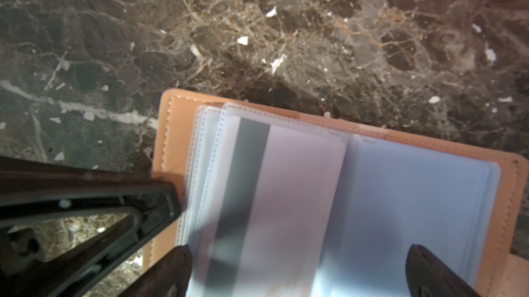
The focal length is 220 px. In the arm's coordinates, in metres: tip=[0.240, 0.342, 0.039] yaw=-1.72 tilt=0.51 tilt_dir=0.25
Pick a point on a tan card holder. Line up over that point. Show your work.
Tan card holder: pixel (509, 199)
Going straight down, the gripper lands at: (298, 246)
Gap right in the image: about 0.093 m
Gap up in the image: about 0.021 m
Image right, in the arm's axes = (cos(yaw), sin(yaw)) = (cos(-1.72), sin(-1.72)) = (-0.149, -0.989)
Image up, in the arm's axes = (-sin(yaw), cos(yaw)) = (0.989, -0.149)
Move = gap right * image right + gap up * image up = 0.093 * (-0.149, -0.989) + 0.021 * (0.989, -0.149) = (0.007, -0.095) m
Goal = tip + move = (0.240, 0.342) + (0.007, -0.095) = (0.247, 0.247) m
Length of the move = sqrt(0.007^2 + (-0.095)^2) = 0.095 m
Lined up before the move (within 0.02 m)? 0.095 >= 0.02, so no
